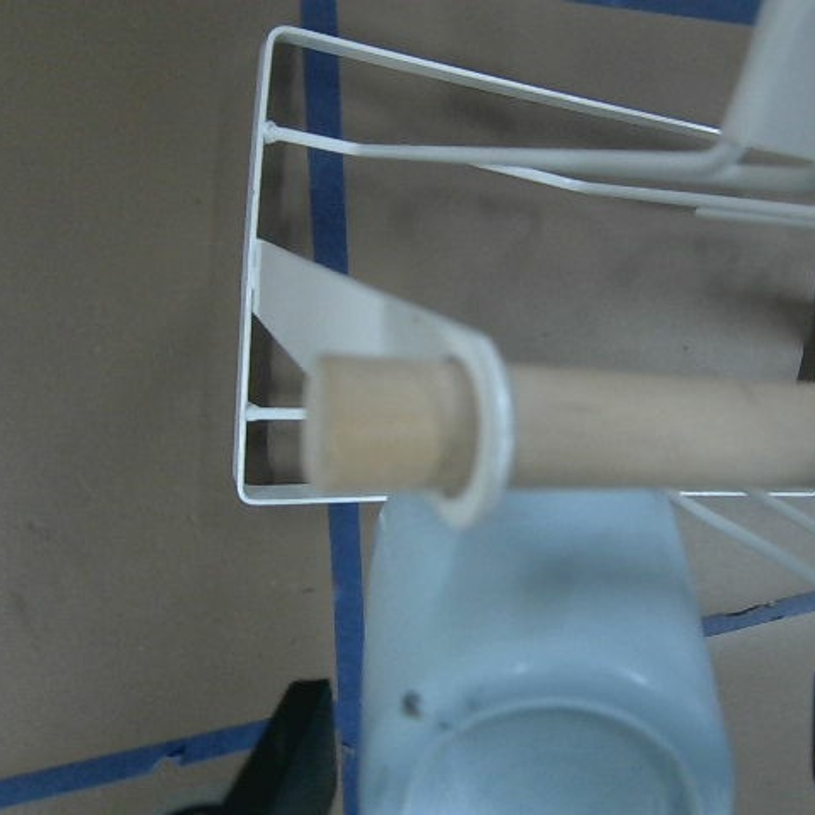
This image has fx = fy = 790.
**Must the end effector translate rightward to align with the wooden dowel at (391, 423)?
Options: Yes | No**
No

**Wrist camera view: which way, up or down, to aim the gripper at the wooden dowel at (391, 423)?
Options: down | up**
up

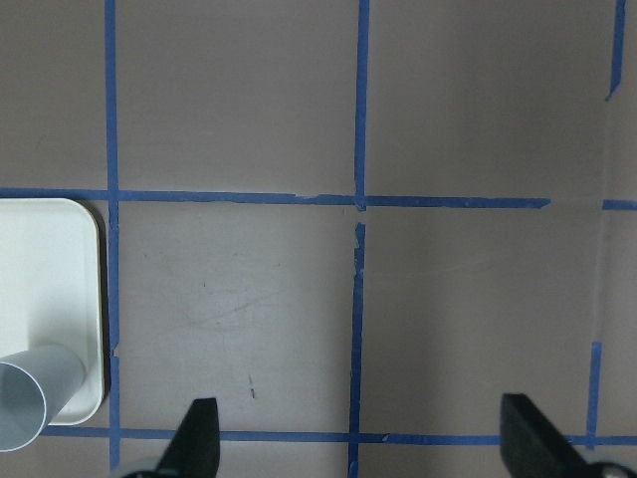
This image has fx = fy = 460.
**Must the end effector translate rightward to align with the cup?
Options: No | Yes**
No

